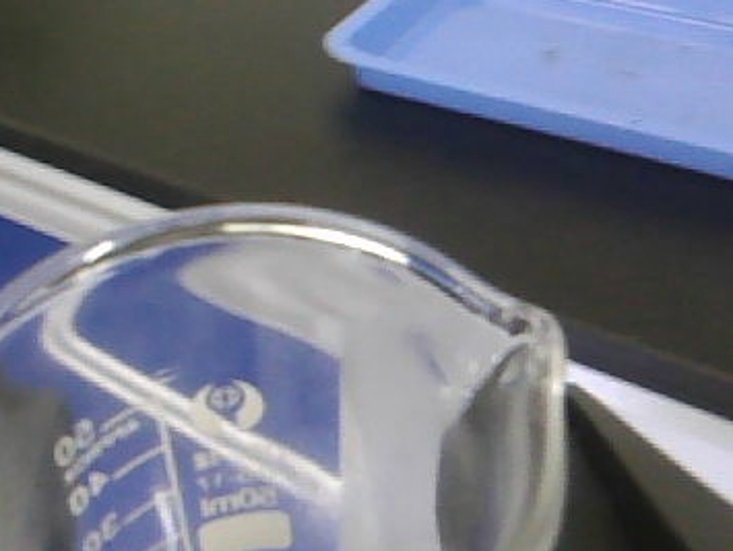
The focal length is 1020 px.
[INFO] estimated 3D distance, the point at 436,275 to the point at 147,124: 52 cm
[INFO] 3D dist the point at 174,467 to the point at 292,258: 3 cm
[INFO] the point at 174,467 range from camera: 12 cm
